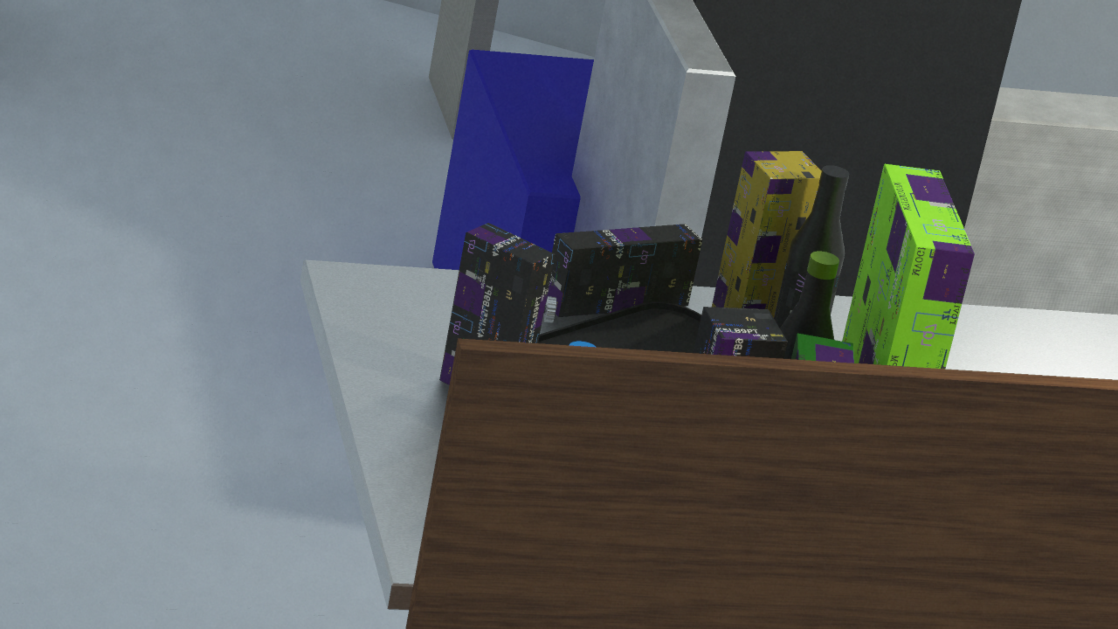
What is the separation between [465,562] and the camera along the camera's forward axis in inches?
119.44

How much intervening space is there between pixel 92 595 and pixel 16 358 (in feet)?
2.19

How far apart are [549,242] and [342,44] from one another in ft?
4.90

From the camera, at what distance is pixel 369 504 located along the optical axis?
332.7 centimetres

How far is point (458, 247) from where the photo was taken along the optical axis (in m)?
5.57

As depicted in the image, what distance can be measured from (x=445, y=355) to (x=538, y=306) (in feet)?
0.41

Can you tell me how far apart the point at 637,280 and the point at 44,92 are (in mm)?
2562

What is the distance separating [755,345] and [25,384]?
2.05 meters

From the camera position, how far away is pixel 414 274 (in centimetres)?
378.8

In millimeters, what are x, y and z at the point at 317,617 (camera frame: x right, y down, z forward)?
(-336, 421, 4715)

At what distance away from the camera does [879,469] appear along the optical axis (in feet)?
10.08

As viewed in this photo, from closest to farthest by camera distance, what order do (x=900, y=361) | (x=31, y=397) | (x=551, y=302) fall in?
(x=900, y=361), (x=551, y=302), (x=31, y=397)

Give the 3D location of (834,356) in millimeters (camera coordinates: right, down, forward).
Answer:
(278, 43, 3414)

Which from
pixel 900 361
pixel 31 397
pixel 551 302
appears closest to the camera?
pixel 900 361

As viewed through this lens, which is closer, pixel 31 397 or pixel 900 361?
pixel 900 361

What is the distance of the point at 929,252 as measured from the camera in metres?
3.38

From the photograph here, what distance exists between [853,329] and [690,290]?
0.29 metres

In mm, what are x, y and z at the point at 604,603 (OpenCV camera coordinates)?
(42, 263, 3084)

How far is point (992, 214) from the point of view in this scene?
5557mm

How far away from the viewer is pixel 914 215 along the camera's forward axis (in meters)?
3.44

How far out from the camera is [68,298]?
5.42 metres

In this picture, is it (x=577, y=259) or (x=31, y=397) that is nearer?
(x=577, y=259)
